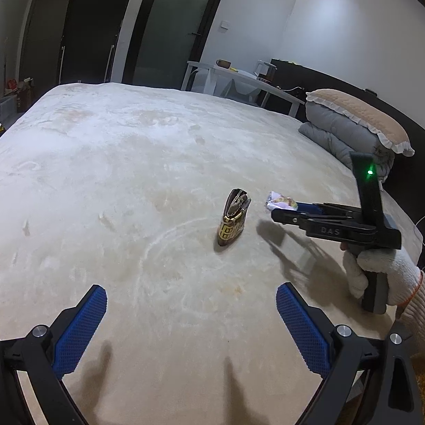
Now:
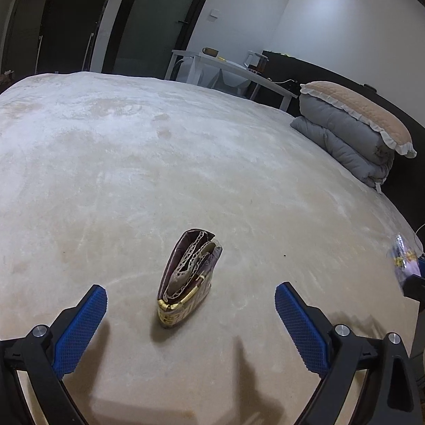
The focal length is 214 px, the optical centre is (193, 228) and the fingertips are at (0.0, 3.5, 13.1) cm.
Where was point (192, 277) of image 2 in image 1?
[238, 208]
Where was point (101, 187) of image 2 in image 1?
[169, 173]
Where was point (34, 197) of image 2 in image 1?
[124, 176]
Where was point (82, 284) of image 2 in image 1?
[170, 222]
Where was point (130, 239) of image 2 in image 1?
[195, 201]
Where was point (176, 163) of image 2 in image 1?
[212, 160]
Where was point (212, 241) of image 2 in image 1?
[246, 194]
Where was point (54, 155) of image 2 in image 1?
[127, 151]
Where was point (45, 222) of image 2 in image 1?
[138, 190]
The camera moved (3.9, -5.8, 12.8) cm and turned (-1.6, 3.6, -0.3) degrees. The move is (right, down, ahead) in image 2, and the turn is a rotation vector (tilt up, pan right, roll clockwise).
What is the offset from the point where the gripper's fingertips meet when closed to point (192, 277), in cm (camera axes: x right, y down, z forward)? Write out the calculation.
Same point in image 1: (238, 208)
Lens distortion: small
Without the rotation = (238, 208) rotated by (1.6, -3.6, 0.3) degrees = (224, 202)
Shift in y = 202 − 277 = -75 px
Pixels from centre = 202 − 228 = -26 px
Depth = (focal length × move down − pixels from centre × move ahead) ÷ shift = (214 × (-5.8) − (-26) × 12.8) ÷ (-75) = (-1241.2 − (-332.8)) ÷ (-75) = -908.4 ÷ (-75) = 12.1 cm
Right of the camera = (x − centre x) × depth ÷ focal length = (192 − 193) × 12.1 ÷ 214 = -0.1 cm
Down from the camera = (y − centre y) × depth ÷ focal length = (277 − 228) × 12.1 ÷ 214 = 2.8 cm
Offset = (right, down, depth) − fingertips = (-0.1, 2.8, 12.1) − (0.0, 3.5, 13.1) = (-0.1, -0.7, -1.0) cm
Would closing now pinch that exact spot? yes
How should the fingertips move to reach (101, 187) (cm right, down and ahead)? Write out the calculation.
Same point in image 1: (169, 173)
Lens distortion: too large to triangulate
Depth ≈ 21.6 cm
Right of the camera ≈ -10.0 cm
Down from the camera ≈ -4.5 cm
Offset = (right, down, depth) − fingertips = (-10.0, -4.5, 21.6) − (0.0, 3.5, 13.1) = (-10.0, -8.0, 8.5) cm
Would closing now pinch that exact spot? no
